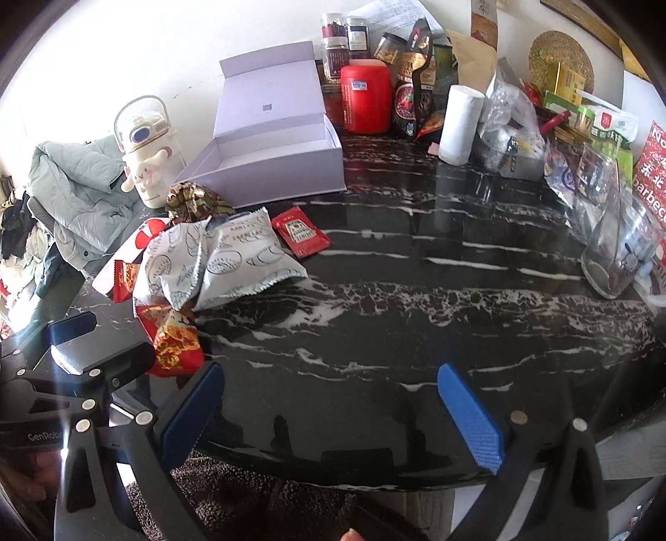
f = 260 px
I'm checking: the spot at pixel (351, 251) further than 50 cm from the camera?
no
Estimate the depth separation of the spot at pixel (195, 147) relative to the spot at pixel (272, 182). Use a full sentence.
The spot at pixel (195, 147) is farther from the camera than the spot at pixel (272, 182) by 44.2 cm.
Which is closest to the camera between the spot at pixel (194, 97) and the spot at pixel (441, 453)? Use a full sentence.
For the spot at pixel (194, 97) versus the spot at pixel (441, 453), closer to the camera is the spot at pixel (441, 453).
